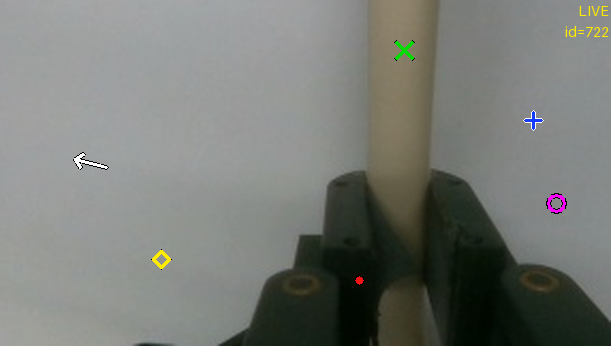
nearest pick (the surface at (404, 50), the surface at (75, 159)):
the surface at (404, 50)
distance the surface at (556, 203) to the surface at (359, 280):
0.073 m
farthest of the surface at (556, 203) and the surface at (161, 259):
the surface at (161, 259)
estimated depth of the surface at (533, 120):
0.117 m
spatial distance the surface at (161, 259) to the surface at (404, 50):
0.100 m
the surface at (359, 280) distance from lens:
0.075 m
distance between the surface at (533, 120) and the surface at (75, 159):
0.134 m
